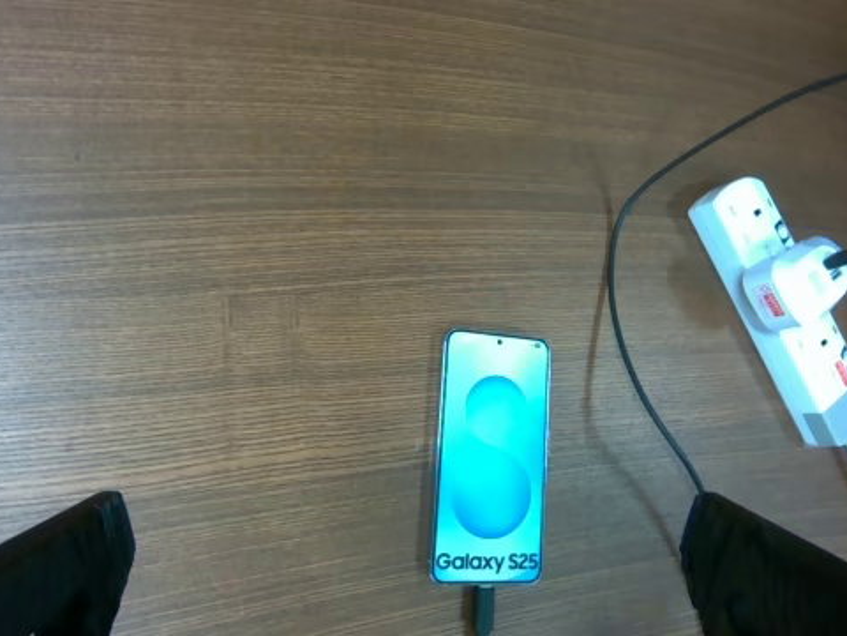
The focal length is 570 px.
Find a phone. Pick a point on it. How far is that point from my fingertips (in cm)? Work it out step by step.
Where the fingertips would meet: at (409, 522), depth ≈ 9.5 cm
Phone: at (493, 435), depth ≈ 34.3 cm
Forward = object depth - fingertip depth = 34.3 - 9.5 = 24.8 cm
Right of the fingertips ≈ 4.8 cm
Down from the fingertips ≈ 3.5 cm
Distance = sqrt(forward^2 + right^2 + down^2) = sqrt(24.8^2 + 4.8^2 + 3.5^2) = 25.5 cm
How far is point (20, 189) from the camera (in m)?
0.29
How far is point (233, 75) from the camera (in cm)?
33.3
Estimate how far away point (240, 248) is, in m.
0.32
